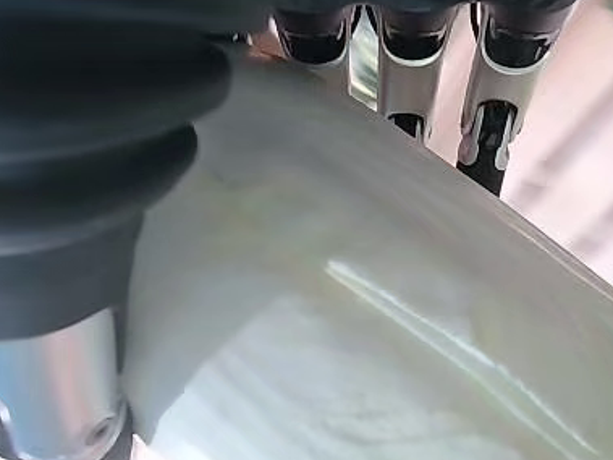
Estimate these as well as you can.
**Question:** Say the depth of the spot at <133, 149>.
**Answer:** Approximately 6.4 centimetres

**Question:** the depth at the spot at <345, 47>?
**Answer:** Approximately 12.0 centimetres

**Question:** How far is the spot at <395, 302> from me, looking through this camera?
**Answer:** Approximately 8.8 centimetres

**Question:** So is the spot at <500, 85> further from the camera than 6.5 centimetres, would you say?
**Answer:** Yes

